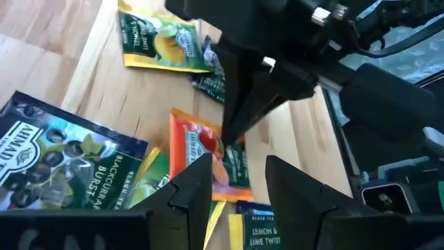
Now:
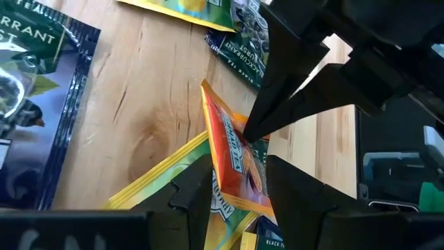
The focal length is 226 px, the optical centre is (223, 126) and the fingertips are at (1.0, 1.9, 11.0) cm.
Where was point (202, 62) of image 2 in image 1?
[189, 95]
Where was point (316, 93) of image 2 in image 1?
[259, 94]
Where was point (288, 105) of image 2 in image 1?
[245, 108]
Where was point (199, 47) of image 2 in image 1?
[185, 86]
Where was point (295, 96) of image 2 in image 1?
[248, 100]
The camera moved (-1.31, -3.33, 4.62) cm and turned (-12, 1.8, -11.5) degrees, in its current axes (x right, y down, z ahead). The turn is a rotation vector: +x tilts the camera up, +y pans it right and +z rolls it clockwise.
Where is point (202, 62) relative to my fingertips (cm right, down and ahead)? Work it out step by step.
In image 1: (189, 95)
Lens distortion: small
Without the rotation = (189, 95) rotated by (12, -1.8, 11.5) degrees = (192, 37)
Disparity in y = 37 - 62 = -25 px
Pixels from centre = 37 - 126 = -89 px
Depth = (focal length × move down - pixels from centre × move ahead) / disparity = (226 × (-3.33) - (-89) × 4.62) / (-25) = (-752.58 - (-411.18)) / (-25) = -341.4 / (-25) = 13.7 cm
Right of the camera = (x - centre x) × depth / focal length = (202 - 223) × 13.7 / 226 = -1.3 cm
Down from the camera = (y - centre y) × depth / focal length = (62 - 126) × 13.7 / 226 = -3.9 cm
From the fingertips = (right, down, depth) - fingertips = (-1.3, -3.9, 13.7) - (1.0, 1.9, 11.0) = (-2.3, -5.8, 2.7) cm
Between the fingers? no
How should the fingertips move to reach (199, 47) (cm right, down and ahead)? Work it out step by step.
In image 1: (185, 86)
Lens distortion: small
Without the rotation = (185, 86) rotated by (12, -1.8, 11.5) degrees = (189, 26)
Disparity in y = 26 - 47 = -21 px
Pixels from centre = 26 - 126 = -100 px
Depth = (focal length × move down - pixels from centre × move ahead) / disparity = (226 × (-3.33) - (-100) × 4.62) / (-21) = (-752.58 - (-462)) / (-21) = -290.58 / (-21) = 13.8 cm
Right of the camera = (x - centre x) × depth / focal length = (199 - 223) × 13.8 / 226 = -1.5 cm
Down from the camera = (y - centre y) × depth / focal length = (47 - 126) × 13.8 / 226 = -4.8 cm
From the fingertips = (right, down, depth) - fingertips = (-1.5, -4.8, 13.8) - (1.0, 1.9, 11.0) = (-2.5, -6.7, 2.8) cm
Between the fingers? no
